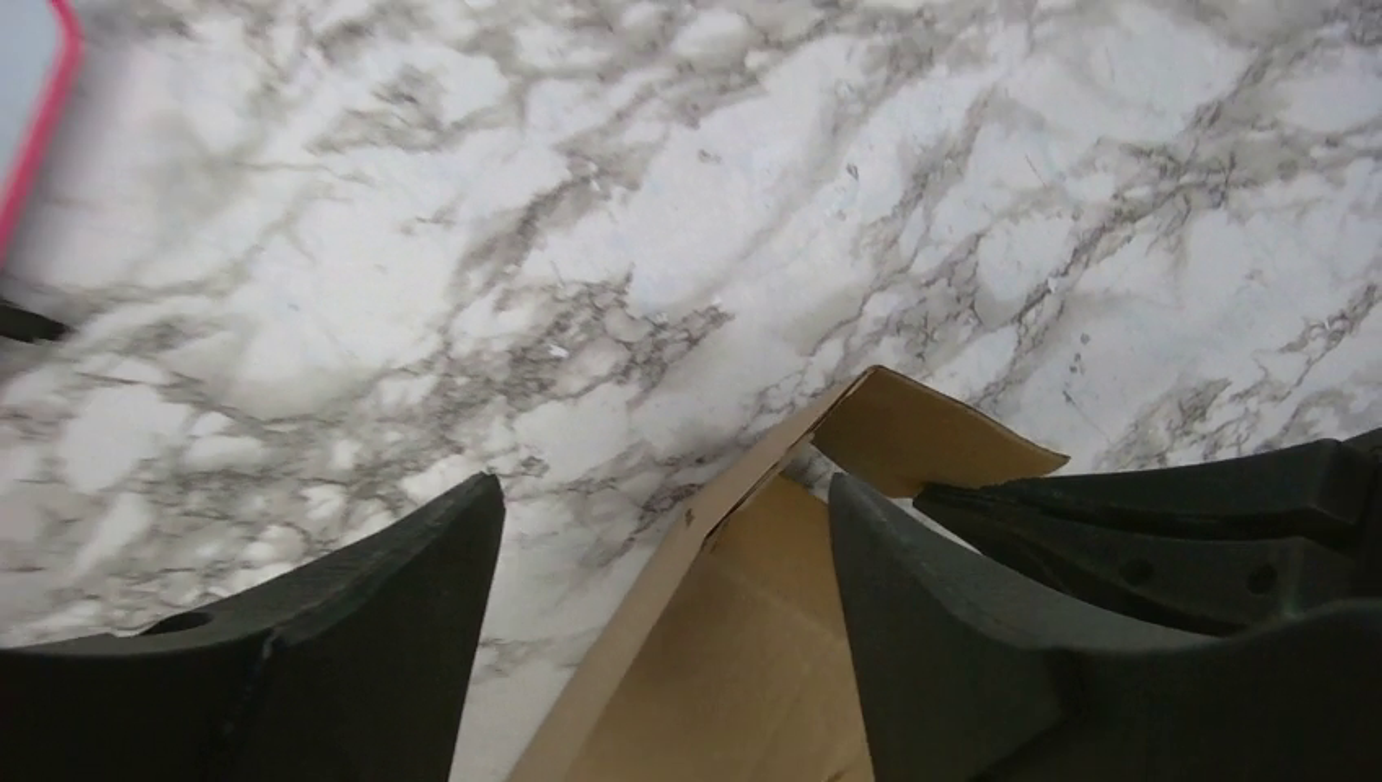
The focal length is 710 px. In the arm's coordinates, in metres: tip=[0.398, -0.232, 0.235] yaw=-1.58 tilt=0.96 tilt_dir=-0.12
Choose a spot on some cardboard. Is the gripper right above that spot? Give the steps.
Cardboard: at (708, 696)
Spot straight below the gripper: (610, 470)
Gap right in the picture ≈ 0.046 m
Gap up in the picture ≈ -0.106 m
Picture right, in the arm's axes = (cos(yaw), sin(yaw)) = (cos(-1.58), sin(-1.58)) = (-0.009, -1.000)
Picture up, in the arm's axes = (-sin(yaw), cos(yaw)) = (1.000, -0.009)
Move = gap right × picture right + gap up × picture up = 0.046 × (-0.009, -1.000) + (-0.106) × (1.000, -0.009) = (-0.106, -0.045) m
Target = tip + move = (0.398, -0.232) + (-0.106, -0.045) = (0.292, -0.277) m
Length of the move = √((-0.106)² + (-0.045)²) = 0.115 m
Lined up (within 0.02 m)? 0.115 ≥ 0.02, so no
